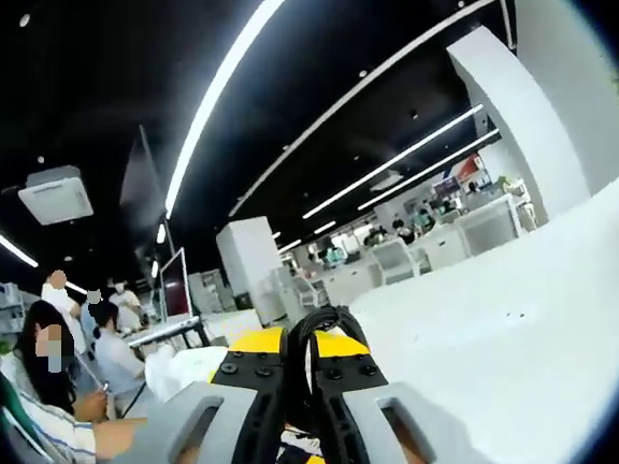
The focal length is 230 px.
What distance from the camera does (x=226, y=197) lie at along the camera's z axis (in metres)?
3.681

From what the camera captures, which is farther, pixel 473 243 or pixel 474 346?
pixel 473 243

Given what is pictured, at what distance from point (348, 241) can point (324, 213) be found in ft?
2.587

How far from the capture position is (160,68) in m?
1.215

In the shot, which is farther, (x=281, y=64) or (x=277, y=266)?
(x=277, y=266)

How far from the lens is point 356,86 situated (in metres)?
2.188

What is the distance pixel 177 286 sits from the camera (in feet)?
2.228

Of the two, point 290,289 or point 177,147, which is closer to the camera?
point 177,147

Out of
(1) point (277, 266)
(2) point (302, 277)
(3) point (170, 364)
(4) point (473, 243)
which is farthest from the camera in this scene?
(1) point (277, 266)

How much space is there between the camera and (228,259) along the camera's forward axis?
4457mm

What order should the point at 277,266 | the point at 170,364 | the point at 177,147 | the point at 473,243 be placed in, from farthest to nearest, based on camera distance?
the point at 277,266, the point at 177,147, the point at 473,243, the point at 170,364

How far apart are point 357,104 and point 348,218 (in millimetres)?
2467

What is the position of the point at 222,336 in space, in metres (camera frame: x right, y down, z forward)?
(-0.723, 0.888, 1.667)

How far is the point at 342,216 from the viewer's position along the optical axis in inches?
184.57

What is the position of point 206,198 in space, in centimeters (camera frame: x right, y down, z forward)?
(-171.8, -57.1, 349.8)

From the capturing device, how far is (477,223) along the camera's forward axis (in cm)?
111.2

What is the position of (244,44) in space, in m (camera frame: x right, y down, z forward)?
(-0.438, -1.311, 1.126)

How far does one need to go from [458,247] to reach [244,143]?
2703 mm

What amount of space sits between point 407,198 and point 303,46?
3.814 metres

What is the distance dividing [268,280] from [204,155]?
255.8 cm

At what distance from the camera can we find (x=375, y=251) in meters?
2.311

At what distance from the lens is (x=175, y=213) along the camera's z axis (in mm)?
3553

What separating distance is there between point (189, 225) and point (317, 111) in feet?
10.741
